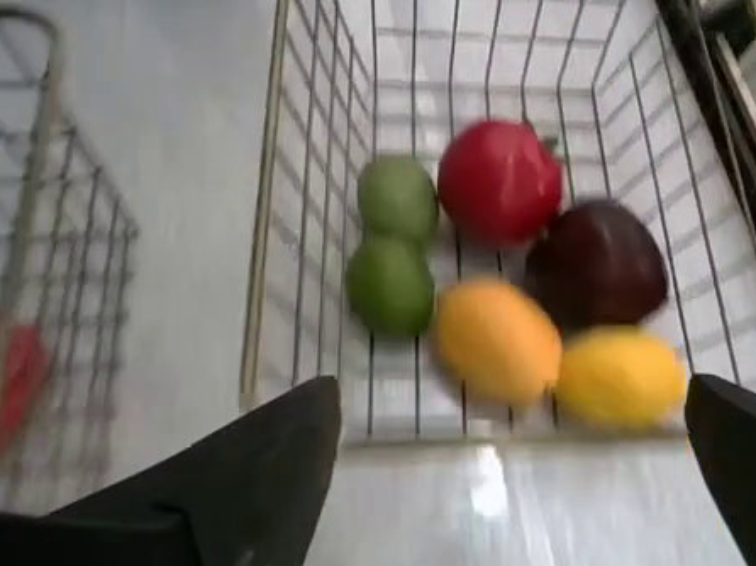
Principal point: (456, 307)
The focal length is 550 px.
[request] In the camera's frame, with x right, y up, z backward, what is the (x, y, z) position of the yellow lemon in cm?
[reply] (8.1, -3.4, -26.6)
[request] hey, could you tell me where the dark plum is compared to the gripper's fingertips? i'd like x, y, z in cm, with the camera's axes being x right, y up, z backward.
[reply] (6.0, 4.0, -16.4)
